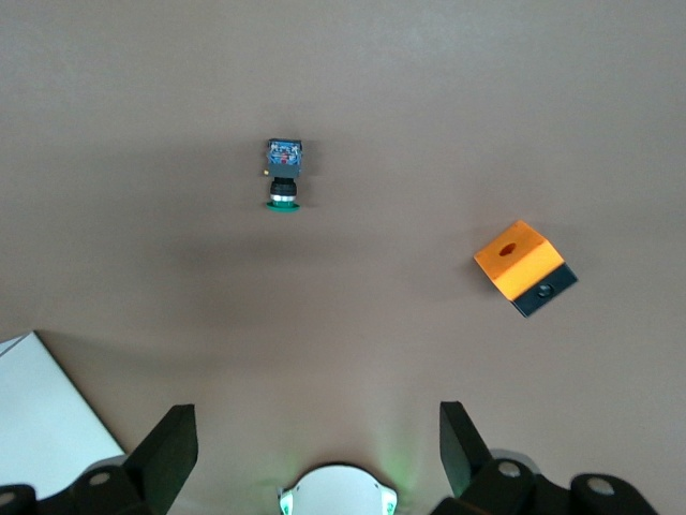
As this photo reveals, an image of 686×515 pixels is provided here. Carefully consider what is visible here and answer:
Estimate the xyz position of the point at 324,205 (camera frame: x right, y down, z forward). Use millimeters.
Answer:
(-25, -64, 493)

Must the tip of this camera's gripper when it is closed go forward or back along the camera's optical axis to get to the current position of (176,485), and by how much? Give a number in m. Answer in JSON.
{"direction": "back", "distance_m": 0.034}

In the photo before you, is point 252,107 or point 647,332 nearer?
point 252,107

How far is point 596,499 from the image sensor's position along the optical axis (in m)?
0.091

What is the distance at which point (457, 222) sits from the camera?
1.647ft

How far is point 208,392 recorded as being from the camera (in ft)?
1.964

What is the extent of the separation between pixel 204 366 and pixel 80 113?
349 millimetres

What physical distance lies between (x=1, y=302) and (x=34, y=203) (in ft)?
0.508

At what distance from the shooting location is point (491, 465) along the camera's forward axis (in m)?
0.108

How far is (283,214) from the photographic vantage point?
496 mm

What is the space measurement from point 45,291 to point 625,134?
2.395ft

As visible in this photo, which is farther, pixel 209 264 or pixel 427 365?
pixel 427 365

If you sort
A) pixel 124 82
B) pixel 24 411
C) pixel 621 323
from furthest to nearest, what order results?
1. pixel 621 323
2. pixel 24 411
3. pixel 124 82

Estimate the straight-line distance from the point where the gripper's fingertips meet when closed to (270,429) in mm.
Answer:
516

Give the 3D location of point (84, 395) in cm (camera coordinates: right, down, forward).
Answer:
(-38.0, 19.8, 59.6)

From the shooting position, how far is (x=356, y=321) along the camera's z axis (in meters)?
0.555

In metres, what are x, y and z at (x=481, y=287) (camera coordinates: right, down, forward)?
(0.176, 0.036, 0.537)

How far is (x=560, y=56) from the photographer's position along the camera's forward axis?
1.412 ft

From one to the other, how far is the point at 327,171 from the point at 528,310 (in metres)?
0.278

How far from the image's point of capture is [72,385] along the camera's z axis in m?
0.581

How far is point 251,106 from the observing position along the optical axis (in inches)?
17.67

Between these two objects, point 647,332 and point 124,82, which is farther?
point 647,332

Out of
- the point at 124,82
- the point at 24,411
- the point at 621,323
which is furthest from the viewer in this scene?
the point at 621,323

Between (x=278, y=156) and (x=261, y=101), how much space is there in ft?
0.208

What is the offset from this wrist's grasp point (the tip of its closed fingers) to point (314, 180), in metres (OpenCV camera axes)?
(-0.025, -0.150, 0.318)

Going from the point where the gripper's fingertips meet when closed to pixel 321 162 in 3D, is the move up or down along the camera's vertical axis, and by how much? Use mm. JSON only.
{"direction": "up", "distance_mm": 170}

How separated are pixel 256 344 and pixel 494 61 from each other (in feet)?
1.471
